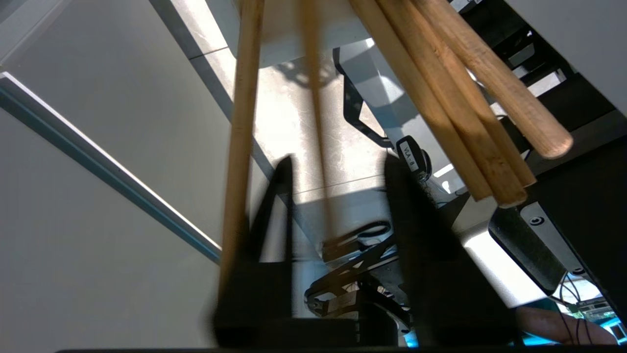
The distance from the camera to the point at (116, 101) is 42.2 cm.
Looking through the camera, the point at (18, 337) is about 26.0 cm away.
When the point at (138, 20) and the point at (27, 339) are compared by camera distance, the farther is the point at (138, 20).
The point at (92, 289) lies at a distance from the point at (109, 91) of about 24.9 cm.
The depth gap between the point at (92, 289) and the farther point at (109, 91) is 8.6 cm.
A string stretched from the point at (116, 101) to the point at (614, 135) would measure 53.8 cm.
From where the picture was taken, the point at (614, 135) is about 25.2 cm away.
